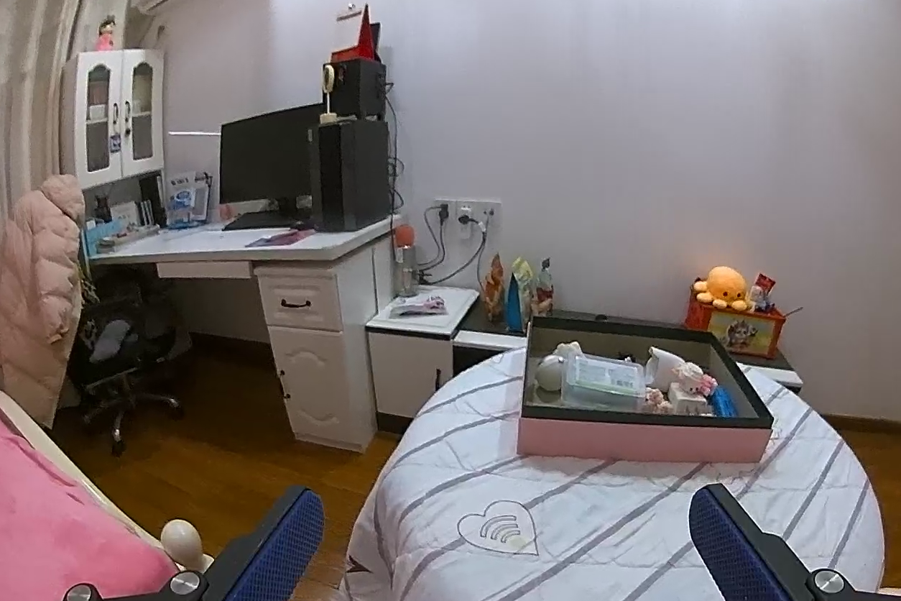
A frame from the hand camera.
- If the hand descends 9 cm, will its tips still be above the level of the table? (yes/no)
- Yes.
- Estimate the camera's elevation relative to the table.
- It's 30.1 cm up.
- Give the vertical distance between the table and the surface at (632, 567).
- It's 0.0 cm up.
